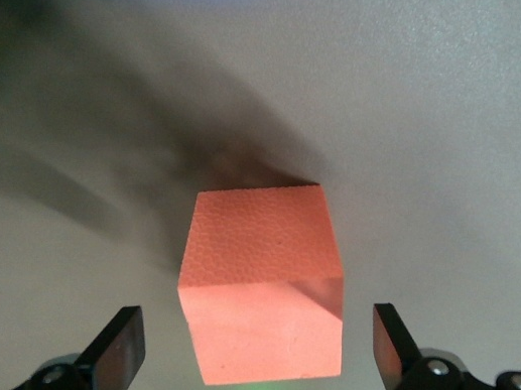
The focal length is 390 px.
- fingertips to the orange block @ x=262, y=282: 0.3 centimetres right, 2.4 centimetres up, 2.9 centimetres back
